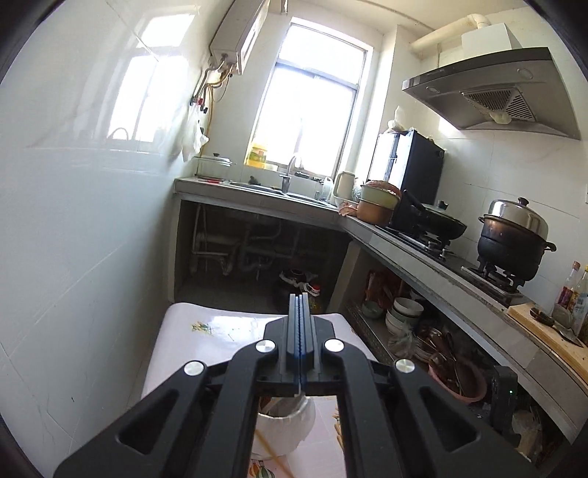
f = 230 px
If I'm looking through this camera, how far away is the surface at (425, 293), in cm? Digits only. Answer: 63.8
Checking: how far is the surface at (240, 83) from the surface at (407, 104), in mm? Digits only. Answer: 1307
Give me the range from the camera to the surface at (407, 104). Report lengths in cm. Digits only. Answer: 136.2
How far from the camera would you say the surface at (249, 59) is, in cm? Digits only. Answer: 130.1
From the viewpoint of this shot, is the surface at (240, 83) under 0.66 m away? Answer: No.
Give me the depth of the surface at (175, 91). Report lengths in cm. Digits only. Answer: 63.3
